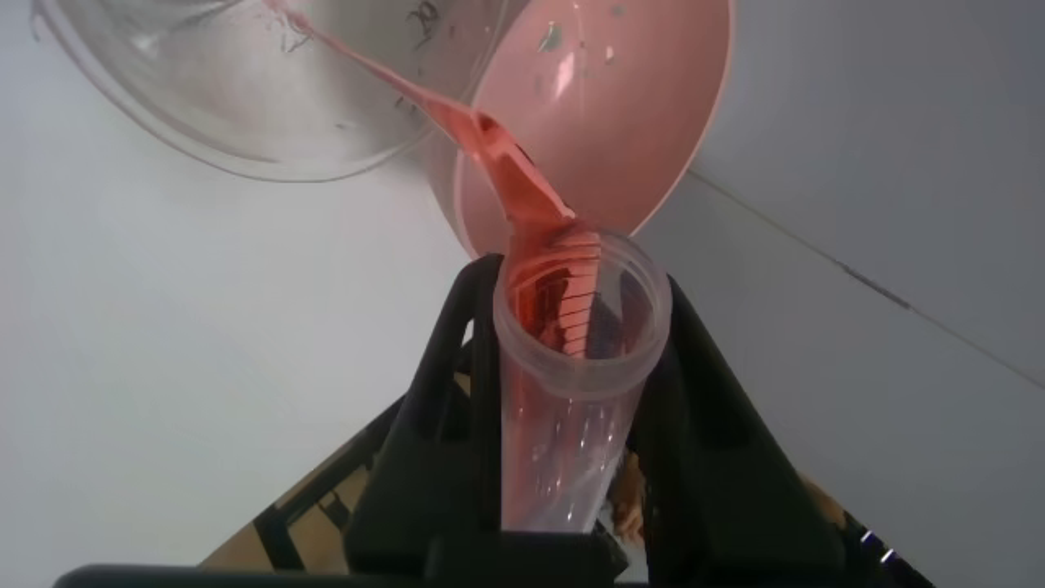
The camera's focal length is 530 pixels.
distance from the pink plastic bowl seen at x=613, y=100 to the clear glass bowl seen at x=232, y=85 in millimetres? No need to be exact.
178 mm
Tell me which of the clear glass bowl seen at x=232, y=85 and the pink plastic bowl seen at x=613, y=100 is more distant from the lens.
the pink plastic bowl
